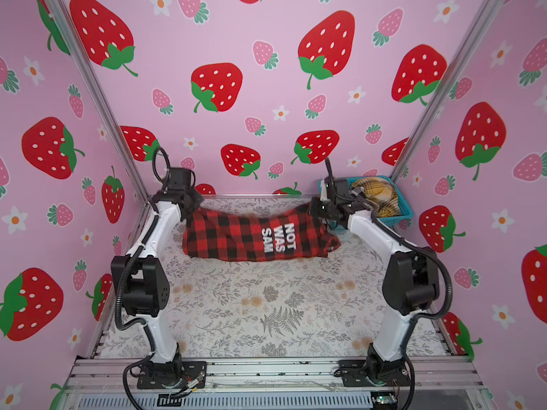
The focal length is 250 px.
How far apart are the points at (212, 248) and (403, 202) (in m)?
0.834
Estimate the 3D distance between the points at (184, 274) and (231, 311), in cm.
24.1
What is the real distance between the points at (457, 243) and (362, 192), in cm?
40.3
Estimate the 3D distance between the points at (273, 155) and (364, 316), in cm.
72.6
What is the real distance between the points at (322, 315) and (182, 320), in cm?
49.0
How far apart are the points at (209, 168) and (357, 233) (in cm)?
73.3
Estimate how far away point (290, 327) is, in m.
0.846
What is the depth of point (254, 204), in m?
1.206
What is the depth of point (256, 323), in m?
0.857
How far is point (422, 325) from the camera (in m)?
0.852
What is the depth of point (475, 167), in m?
0.756
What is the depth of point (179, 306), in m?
0.894
